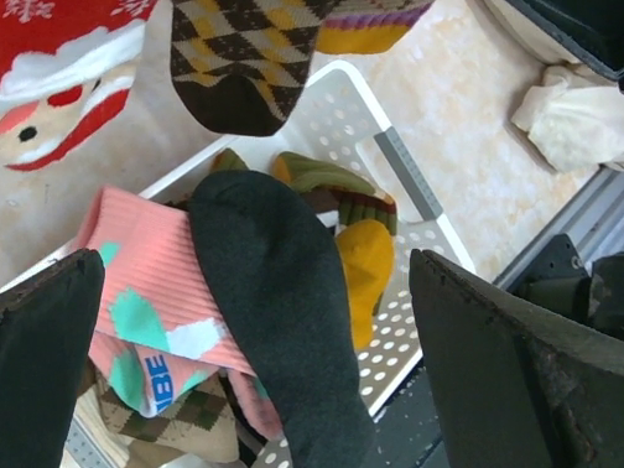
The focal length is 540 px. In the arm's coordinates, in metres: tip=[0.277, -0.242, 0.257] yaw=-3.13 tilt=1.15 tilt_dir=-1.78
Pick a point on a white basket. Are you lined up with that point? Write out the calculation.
White basket: at (338, 130)
Where the gripper would land if lowered vertically: (120, 289)
Offset right in the picture ≈ 0.171 m
Offset up in the picture ≈ 0.129 m
Picture right, in the arm's axes = (cos(yaw), sin(yaw)) = (cos(-3.13), sin(-3.13)) = (-1.000, -0.012)
Picture up, in the arm's axes = (-sin(yaw), cos(yaw)) = (0.012, -1.000)
Move = offset right · picture right + offset up · picture up = 0.171 · (-1.000, -0.012) + 0.129 · (0.012, -1.000) = (-0.169, -0.131) m
New position = tip + move = (0.277, -0.242) + (-0.169, -0.131) = (0.108, -0.373) m
Distance to move = √((-0.169)² + (-0.131)²) = 0.214 m
Lined up (within 0.02 m)? 0.214 ≥ 0.02, so no
